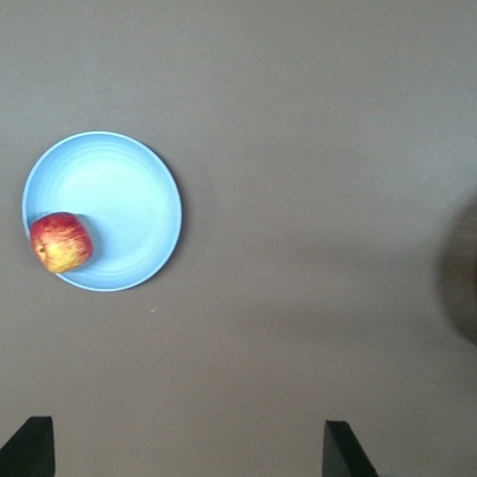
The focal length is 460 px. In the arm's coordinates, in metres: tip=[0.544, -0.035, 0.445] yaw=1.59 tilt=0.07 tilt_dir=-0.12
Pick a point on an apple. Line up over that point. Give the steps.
Apple: pixel (60, 238)
Where the gripper would land: (213, 268)
Error right in the image ≈ -0.178 m
Error up in the image ≈ 0.046 m
Image right, in the arm's axes = (cos(yaw), sin(yaw)) = (cos(1.59), sin(1.59)) = (-0.019, 1.000)
Image up, in the arm's axes = (-sin(yaw), cos(yaw)) = (-1.000, -0.019)
Move = error right × image right + error up × image up = -0.178 × (-0.019, 1.000) + 0.046 × (-1.000, -0.019) = (-0.043, -0.179) m
Target = tip + move = (0.544, -0.035) + (-0.043, -0.179) = (0.501, -0.214) m
Distance to move = √((-0.043)² + (-0.179)²) = 0.184 m
Lined up before the move (within 0.02 m)? 0.184 ≥ 0.02, so no
